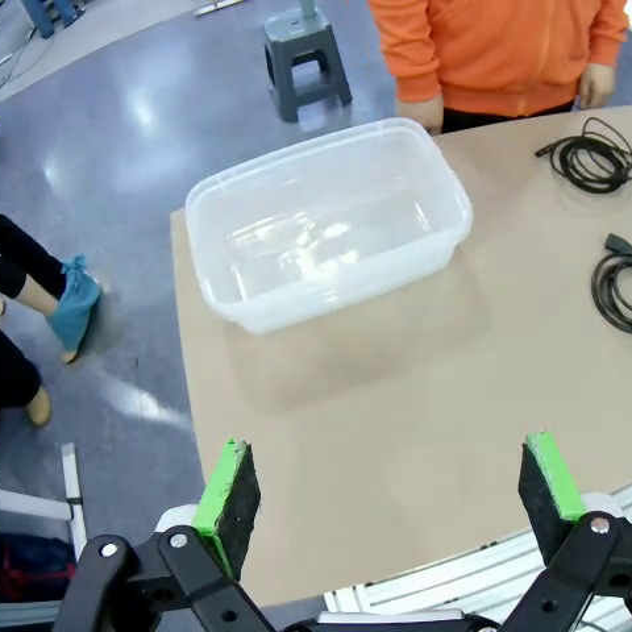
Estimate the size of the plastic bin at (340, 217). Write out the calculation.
Physical span: about 33.5 cm
Edges: (195, 269), (456, 177)
Span in the image = sqrt((456 - 195)^2 + (269 - 177)^2) = 277 px
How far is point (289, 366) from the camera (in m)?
0.60
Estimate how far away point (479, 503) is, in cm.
52.1
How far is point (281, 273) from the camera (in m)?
0.64
